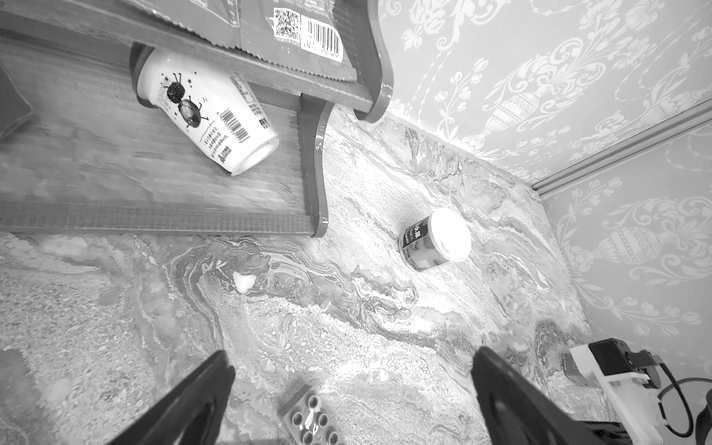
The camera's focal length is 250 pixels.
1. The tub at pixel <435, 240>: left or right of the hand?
right
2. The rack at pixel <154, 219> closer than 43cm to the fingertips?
Yes.
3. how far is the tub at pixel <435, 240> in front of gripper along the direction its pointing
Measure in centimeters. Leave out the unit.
19.5
